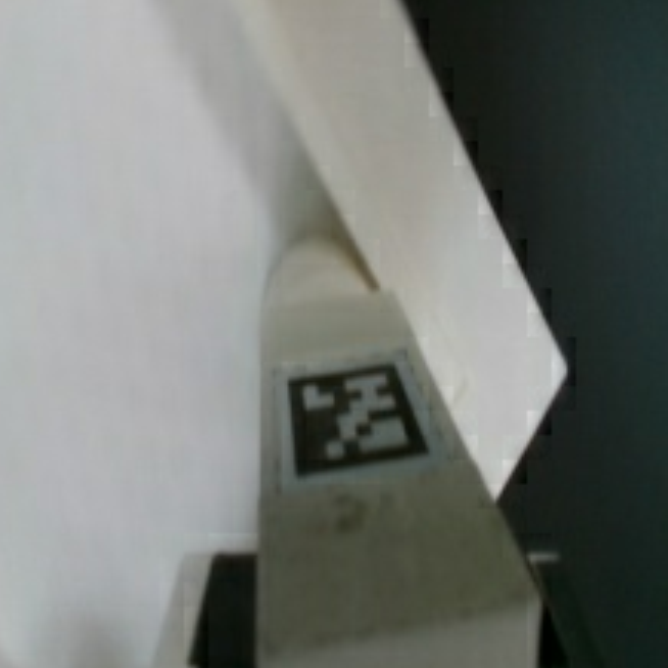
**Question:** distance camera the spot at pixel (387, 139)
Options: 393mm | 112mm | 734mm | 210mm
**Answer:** 112mm

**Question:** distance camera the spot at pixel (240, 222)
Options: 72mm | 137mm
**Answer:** 137mm

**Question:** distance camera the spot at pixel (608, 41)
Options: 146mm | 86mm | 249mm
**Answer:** 146mm

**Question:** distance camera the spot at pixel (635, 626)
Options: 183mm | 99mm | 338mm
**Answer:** 183mm

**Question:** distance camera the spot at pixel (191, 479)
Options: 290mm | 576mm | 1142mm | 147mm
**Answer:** 147mm

